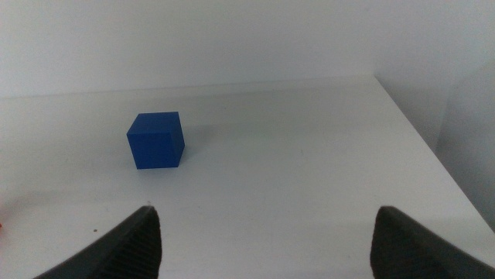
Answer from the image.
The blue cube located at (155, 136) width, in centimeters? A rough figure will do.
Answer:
Approximately 7 cm
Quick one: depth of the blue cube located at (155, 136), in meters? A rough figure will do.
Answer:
Approximately 0.40 m
